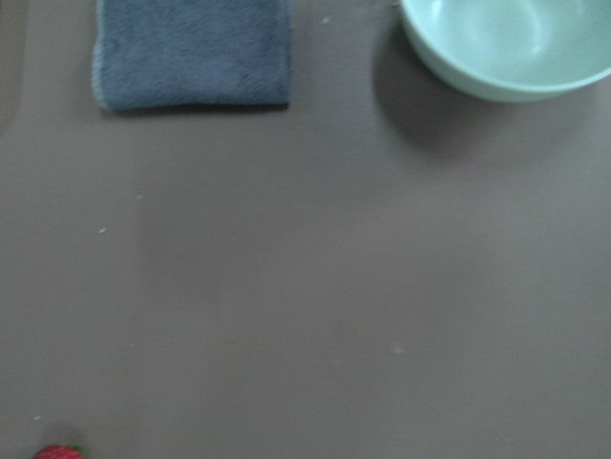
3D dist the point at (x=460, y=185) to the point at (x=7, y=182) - 11.3 inches
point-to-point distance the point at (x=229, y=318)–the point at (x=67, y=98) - 7.1 inches
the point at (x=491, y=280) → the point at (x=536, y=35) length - 6.0 inches
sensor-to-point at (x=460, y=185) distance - 10.6 inches
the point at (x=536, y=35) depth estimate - 10.6 inches
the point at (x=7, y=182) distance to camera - 11.2 inches
